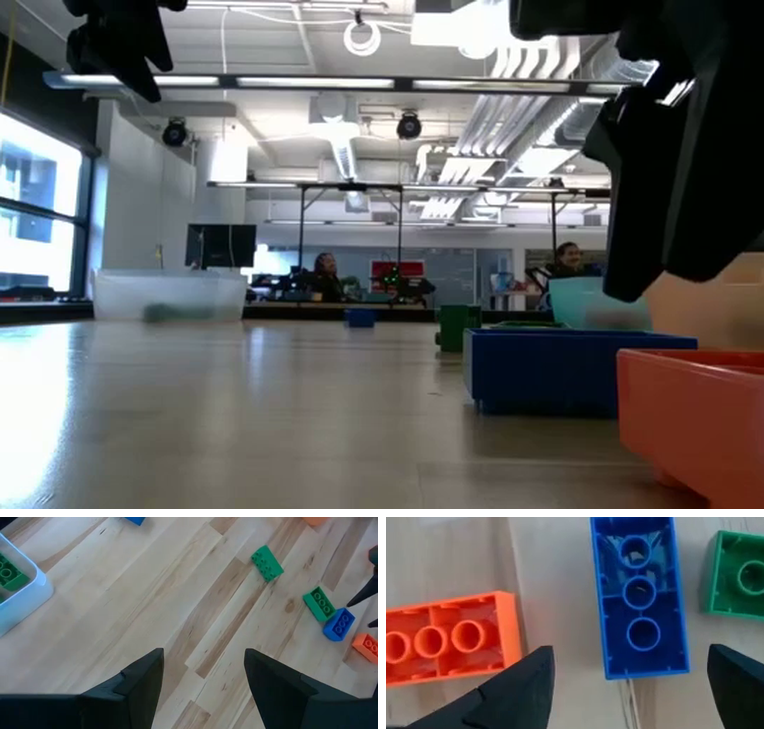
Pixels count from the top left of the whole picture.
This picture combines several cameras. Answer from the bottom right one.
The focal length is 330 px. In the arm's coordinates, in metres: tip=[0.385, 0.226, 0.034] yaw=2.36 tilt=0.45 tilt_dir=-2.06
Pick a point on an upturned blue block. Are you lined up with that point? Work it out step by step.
Upturned blue block: at (638, 591)
Spot straight below the gripper: (637, 653)
Error right in the image ≈ 0.000 m
Error up in the image ≈ 0.024 m
Image right, in the arm's axes = (cos(yaw), sin(yaw)) = (cos(2.36), sin(2.36)) = (-0.710, 0.704)
Image up, in the arm's axes = (-sin(yaw), cos(yaw)) = (-0.704, -0.710)
Move = error right · image right + error up · image up = 0.000 · (-0.710, 0.704) + 0.024 · (-0.704, -0.710) = (-0.017, -0.017) m
Goal = tip + move = (0.385, 0.226) + (-0.017, -0.017) = (0.368, 0.209) m
Length of the move = √((-0.017)² + (-0.017)²) = 0.024 m
Lined up (within 0.02 m)? 0.024 ≥ 0.02, so no
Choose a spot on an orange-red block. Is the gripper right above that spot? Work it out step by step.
Orange-red block: at (435, 639)
Spot straight below the gripper: (637, 653)
Error right in the image ≈ -0.084 m
Error up in the image ≈ 0.004 m
Image right, in the arm's axes = (cos(yaw), sin(yaw)) = (cos(2.36), sin(2.36)) = (-0.710, 0.704)
Image up, in the arm's axes = (-sin(yaw), cos(yaw)) = (-0.704, -0.710)
Move = error right · image right + error up · image up = -0.084 · (-0.710, 0.704) + 0.004 · (-0.704, -0.710) = (0.057, -0.062) m
Goal = tip + move = (0.385, 0.226) + (0.057, -0.062) = (0.442, 0.164) m
Length of the move = √(0.057² + (-0.062)²) = 0.084 m
Lined up (within 0.02 m)? 0.084 ≥ 0.02, so no
